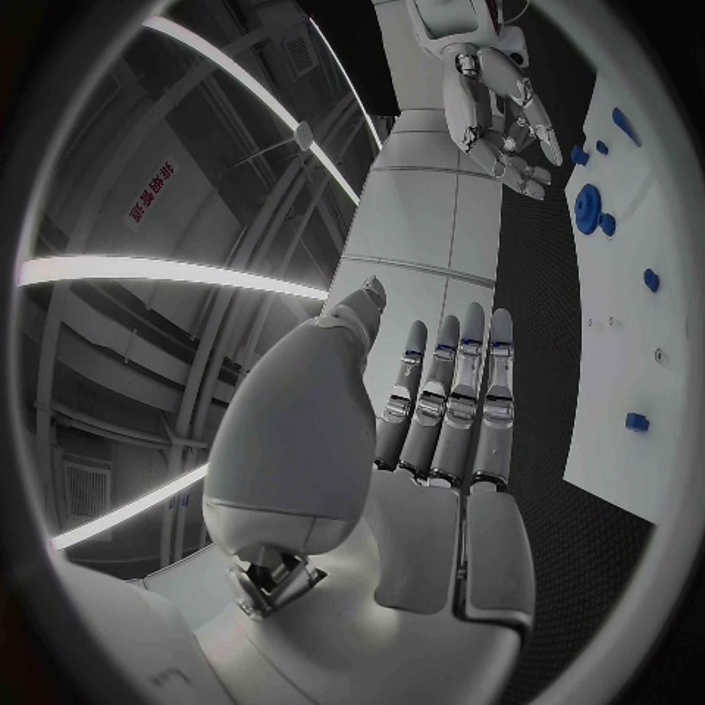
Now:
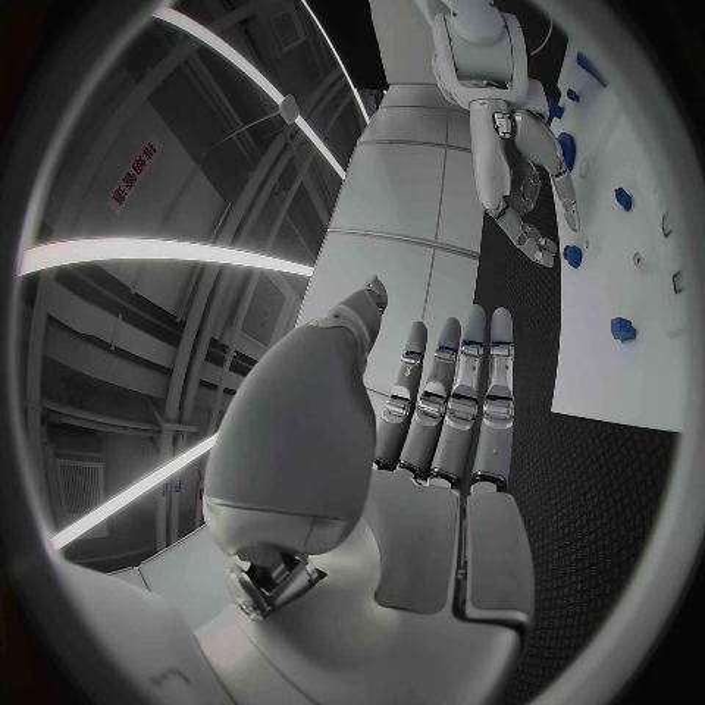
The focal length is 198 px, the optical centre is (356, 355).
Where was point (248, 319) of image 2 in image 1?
[262, 340]
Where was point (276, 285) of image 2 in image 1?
[290, 308]
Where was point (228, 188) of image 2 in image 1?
[244, 212]
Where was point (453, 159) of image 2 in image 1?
[465, 185]
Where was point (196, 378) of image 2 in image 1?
[208, 395]
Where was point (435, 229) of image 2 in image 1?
[448, 257]
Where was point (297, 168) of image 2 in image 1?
[311, 193]
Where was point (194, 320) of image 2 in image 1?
[208, 340]
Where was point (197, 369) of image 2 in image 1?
[210, 387]
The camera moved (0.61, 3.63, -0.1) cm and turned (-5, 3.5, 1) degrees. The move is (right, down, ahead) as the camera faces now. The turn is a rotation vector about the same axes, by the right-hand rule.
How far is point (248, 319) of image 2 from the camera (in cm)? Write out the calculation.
Match in image 1: (262, 340)
Lens distortion: too large to triangulate
Depth ≈ 242.4 cm
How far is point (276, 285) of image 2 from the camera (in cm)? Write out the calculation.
Match in image 1: (290, 308)
Lens distortion: too large to triangulate
Depth ≈ 273.2 cm
